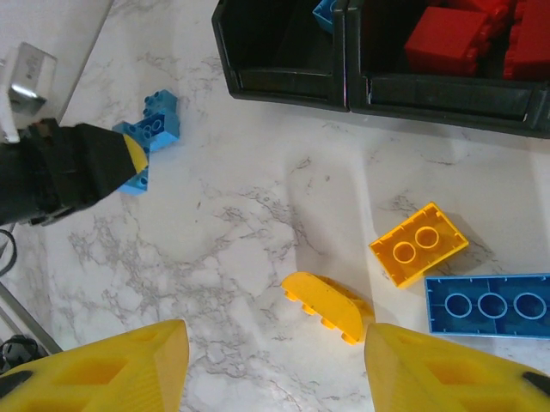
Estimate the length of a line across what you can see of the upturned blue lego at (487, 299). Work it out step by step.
Physical size ≈ 3.1 cm
Endpoints: (487, 275), (487, 336)
Apparent size = 336 - 275 = 61 px
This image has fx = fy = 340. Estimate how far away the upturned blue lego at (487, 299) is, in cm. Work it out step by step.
Distance from the camera = focal length · physical size / apparent size = 340 · 3.1 / 61 = 17.3 cm
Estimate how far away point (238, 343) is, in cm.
27.2
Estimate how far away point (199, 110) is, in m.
0.372
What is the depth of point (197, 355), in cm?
28.9
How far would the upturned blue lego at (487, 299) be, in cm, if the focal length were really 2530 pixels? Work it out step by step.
Distance from the camera = focal length · physical size / apparent size = 2530 · 3.1 / 61 = 128.6 cm
